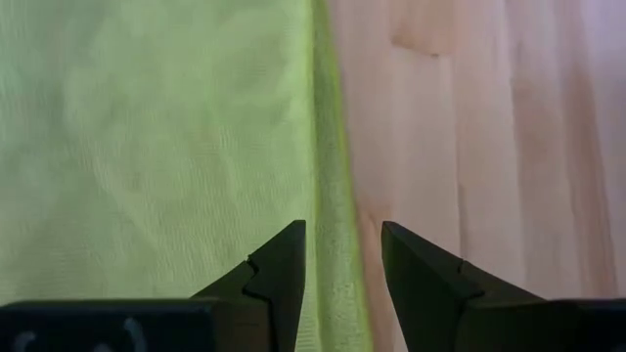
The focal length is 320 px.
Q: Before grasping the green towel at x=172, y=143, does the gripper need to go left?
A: Yes.
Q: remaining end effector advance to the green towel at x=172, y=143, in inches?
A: 1.7 inches.
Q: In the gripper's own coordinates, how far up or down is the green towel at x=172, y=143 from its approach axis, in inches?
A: 0.9 inches up.
